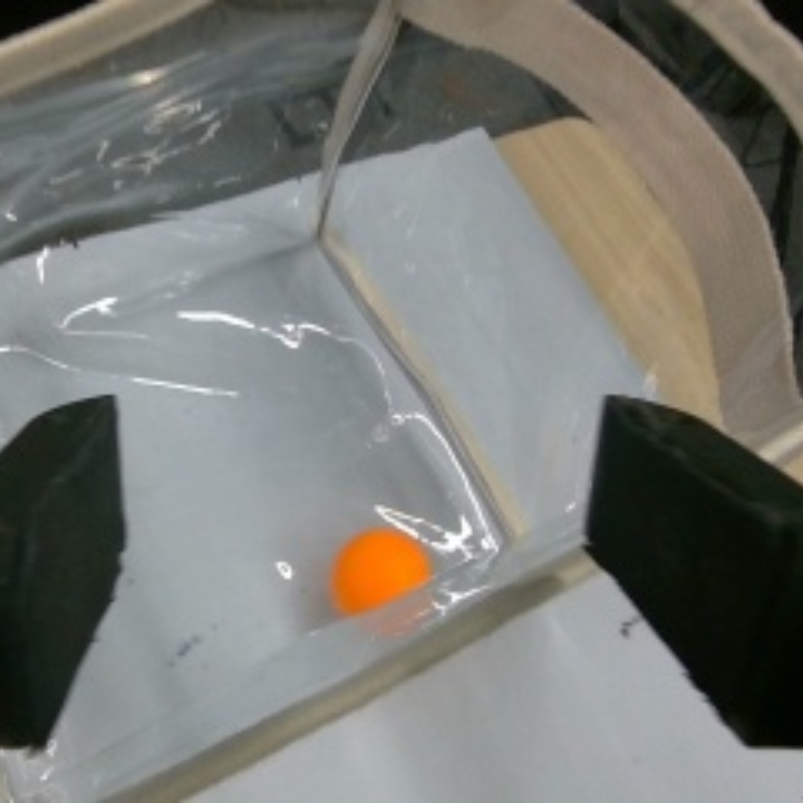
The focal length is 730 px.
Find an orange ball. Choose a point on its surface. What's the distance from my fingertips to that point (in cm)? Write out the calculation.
Where the fingertips would meet: at (354, 443), depth ≈ 11.2 cm
Orange ball: at (383, 570), depth ≈ 30.7 cm
Forward = object depth - fingertip depth = 30.7 - 11.2 = 19.5 cm
Right of the fingertips ≈ 2.8 cm
Down from the fingertips ≈ 6.5 cm
Straight-line distance = √(forward² + right² + down²) = √(19.5² + 2.8² + 6.5²) = 20.7 cm
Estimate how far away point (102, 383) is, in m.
0.34
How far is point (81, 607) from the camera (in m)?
0.08
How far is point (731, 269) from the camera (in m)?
0.21
